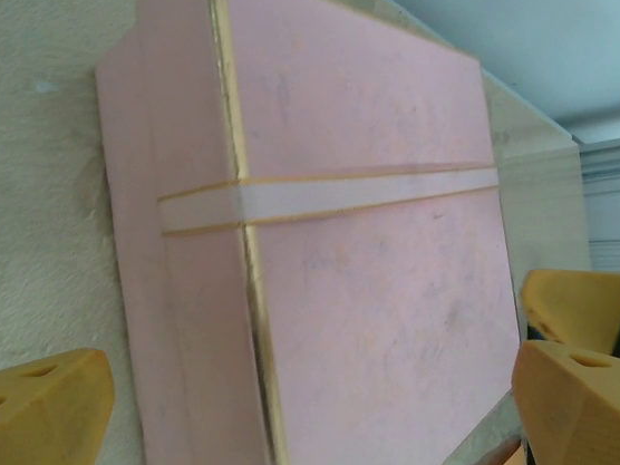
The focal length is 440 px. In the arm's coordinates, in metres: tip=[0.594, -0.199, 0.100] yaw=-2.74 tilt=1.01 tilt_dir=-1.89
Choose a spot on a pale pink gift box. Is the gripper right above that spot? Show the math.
Pale pink gift box: pixel (302, 174)
Going straight down, the gripper lands at: (287, 360)
Offset right in the image ≈ 0.002 m
Offset up in the image ≈ 0.043 m
Image right, in the arm's axes = (cos(yaw), sin(yaw)) = (cos(-2.74), sin(-2.74)) = (-0.920, -0.391)
Image up, in the arm's axes = (-sin(yaw), cos(yaw)) = (0.391, -0.920)
Move = offset right · image right + offset up · image up = 0.002 · (-0.920, -0.391) + 0.043 · (0.391, -0.920) = (0.015, -0.040) m
New position = tip + move = (0.594, -0.199) + (0.015, -0.040) = (0.609, -0.239) m
Length of the move = √(0.015² + (-0.040)²) = 0.043 m
Lined up (within 0.02 m)? 0.043 ≥ 0.02, so no
